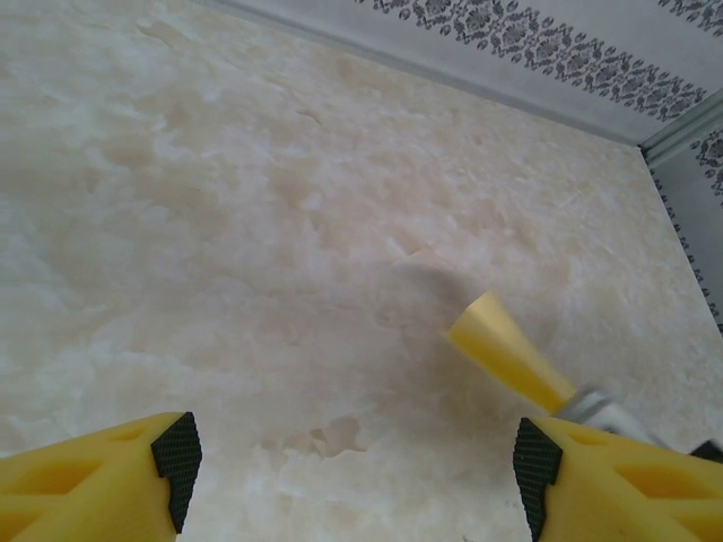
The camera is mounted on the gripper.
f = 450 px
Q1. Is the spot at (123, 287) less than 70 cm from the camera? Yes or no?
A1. yes

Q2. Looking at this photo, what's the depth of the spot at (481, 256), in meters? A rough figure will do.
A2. 0.47 m

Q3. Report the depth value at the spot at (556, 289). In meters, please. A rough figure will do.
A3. 0.50 m

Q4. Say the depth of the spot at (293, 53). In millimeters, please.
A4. 482 mm

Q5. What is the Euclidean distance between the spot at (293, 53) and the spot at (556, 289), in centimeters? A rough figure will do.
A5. 39 cm

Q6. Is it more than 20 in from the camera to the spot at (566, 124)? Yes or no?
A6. yes

